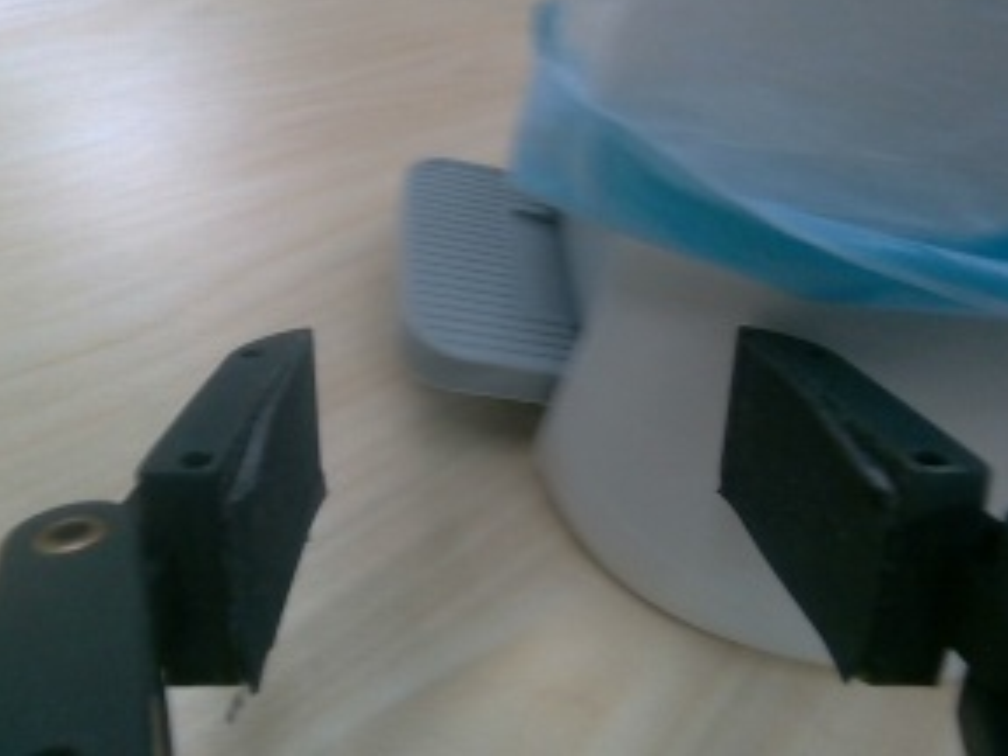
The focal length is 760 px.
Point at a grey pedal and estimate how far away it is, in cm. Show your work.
Location: (488, 292)
Opposite edges: (404, 281), (565, 281)
Size in the image = 565 - 404 = 161 px
Actual size ≈ 3.9 cm
Distance = focal length × actual size / size in the image = 760 × 3.9 / 161 = 18.4 cm
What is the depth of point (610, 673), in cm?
15.2
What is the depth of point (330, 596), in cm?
14.9
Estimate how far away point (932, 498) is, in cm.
6.8
